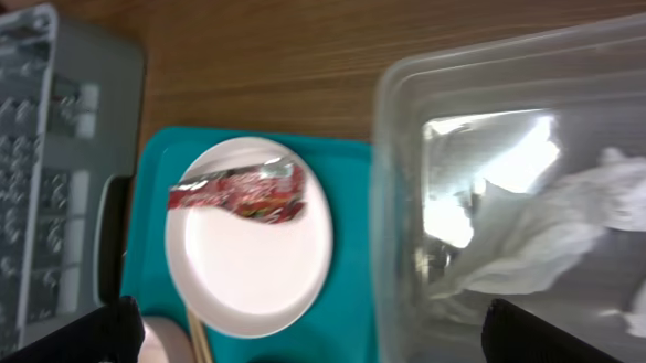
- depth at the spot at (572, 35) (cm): 18.0
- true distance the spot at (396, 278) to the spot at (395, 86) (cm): 11.4
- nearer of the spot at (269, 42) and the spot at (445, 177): spot at (445, 177)
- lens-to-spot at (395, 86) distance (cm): 21.3
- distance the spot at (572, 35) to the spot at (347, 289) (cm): 23.7
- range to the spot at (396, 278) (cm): 21.4
